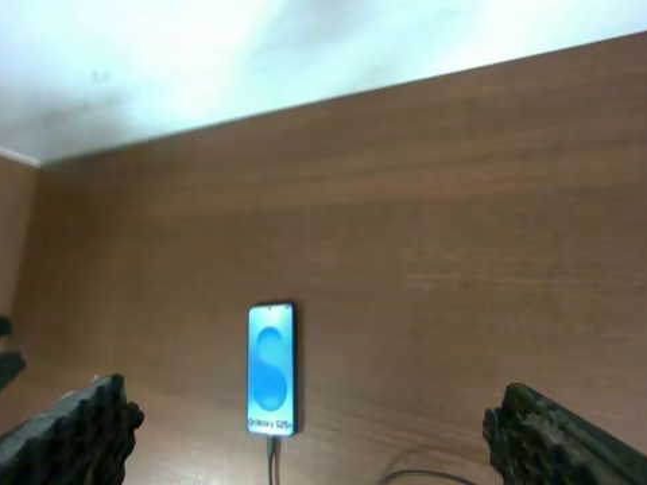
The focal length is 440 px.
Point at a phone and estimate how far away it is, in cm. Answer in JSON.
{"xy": [271, 390], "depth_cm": 54.2}
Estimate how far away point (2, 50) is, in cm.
56.1
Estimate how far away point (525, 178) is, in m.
0.445
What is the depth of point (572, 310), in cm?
39.8
